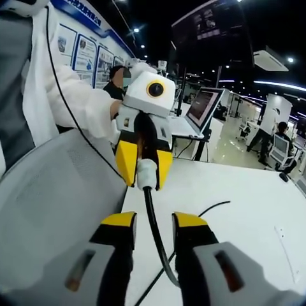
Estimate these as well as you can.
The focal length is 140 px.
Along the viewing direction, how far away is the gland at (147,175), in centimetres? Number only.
13.6
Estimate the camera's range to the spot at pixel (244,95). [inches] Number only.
166.4
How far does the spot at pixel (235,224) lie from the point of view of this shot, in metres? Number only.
0.332
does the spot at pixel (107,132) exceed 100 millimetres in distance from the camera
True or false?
true
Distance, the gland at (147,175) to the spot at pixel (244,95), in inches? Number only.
238.9
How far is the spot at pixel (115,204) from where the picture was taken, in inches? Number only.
14.6
